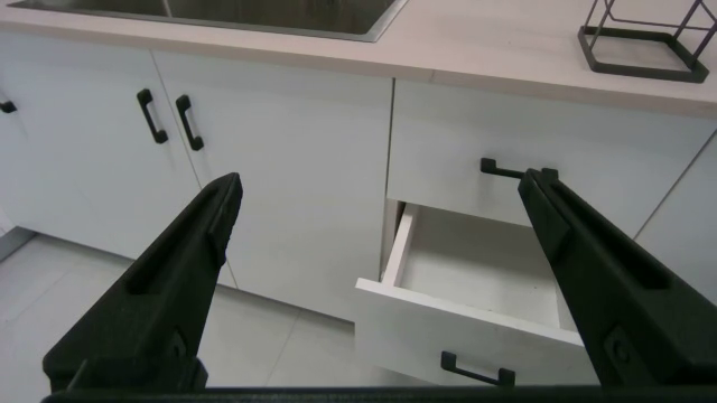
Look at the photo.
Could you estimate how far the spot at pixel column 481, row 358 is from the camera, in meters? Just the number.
0.520
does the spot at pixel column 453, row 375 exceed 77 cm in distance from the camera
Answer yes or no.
no
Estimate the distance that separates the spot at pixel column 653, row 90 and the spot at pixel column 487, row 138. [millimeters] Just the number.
185
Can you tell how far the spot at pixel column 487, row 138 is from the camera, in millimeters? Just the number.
505
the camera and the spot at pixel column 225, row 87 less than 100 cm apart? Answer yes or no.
yes
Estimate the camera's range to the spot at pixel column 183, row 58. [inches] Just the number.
21.9
